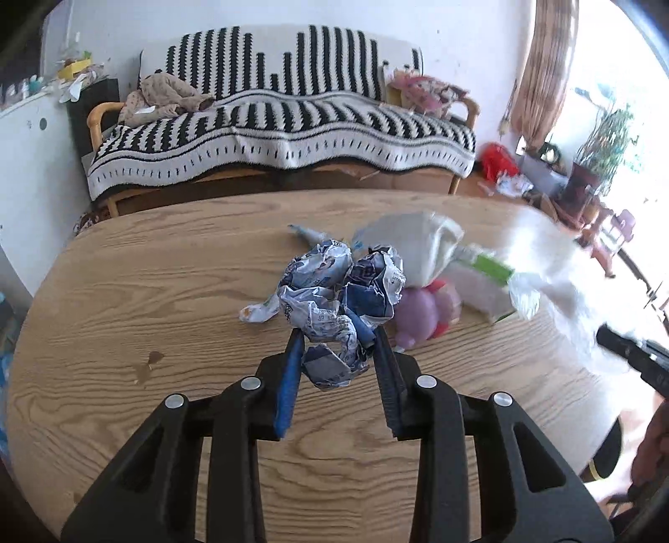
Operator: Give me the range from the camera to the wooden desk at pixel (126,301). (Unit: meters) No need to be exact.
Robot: 0.22 m.
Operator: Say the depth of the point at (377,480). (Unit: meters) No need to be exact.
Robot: 0.15 m.
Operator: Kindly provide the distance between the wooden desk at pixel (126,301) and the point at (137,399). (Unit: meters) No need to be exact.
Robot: 0.12 m.
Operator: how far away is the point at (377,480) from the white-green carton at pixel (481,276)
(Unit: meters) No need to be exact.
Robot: 0.23 m.
